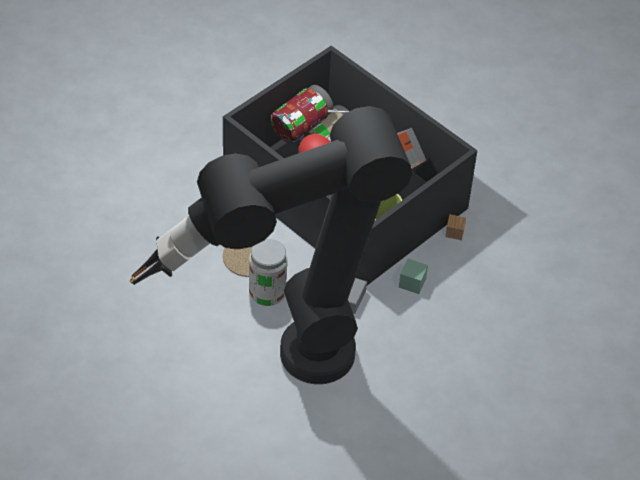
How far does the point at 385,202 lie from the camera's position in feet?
10.800

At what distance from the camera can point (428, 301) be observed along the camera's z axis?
3.219 m

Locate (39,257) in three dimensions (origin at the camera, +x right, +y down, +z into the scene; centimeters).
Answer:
(-54.2, 3.4, 325.1)

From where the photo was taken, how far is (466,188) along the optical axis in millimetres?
3314

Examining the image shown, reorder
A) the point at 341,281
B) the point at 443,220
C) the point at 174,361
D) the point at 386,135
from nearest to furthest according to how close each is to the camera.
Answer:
the point at 386,135
the point at 341,281
the point at 174,361
the point at 443,220

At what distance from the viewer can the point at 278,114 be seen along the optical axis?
3328 mm

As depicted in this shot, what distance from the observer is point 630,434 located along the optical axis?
303.8cm

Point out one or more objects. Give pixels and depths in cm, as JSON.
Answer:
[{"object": "block", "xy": [357, 294], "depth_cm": 318.3}]

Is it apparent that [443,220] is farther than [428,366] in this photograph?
Yes

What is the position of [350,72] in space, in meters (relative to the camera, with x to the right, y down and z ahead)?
(0.062, -0.339, 3.407)

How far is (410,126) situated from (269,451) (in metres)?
0.756

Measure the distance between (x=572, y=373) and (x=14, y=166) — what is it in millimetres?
1189

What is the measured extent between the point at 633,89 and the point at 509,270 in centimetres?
59.8

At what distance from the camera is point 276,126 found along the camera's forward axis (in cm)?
335.5

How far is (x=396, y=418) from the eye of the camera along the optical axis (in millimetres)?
3040

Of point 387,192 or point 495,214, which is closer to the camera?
point 387,192

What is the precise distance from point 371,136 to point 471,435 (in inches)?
25.22

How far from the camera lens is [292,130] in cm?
332.2
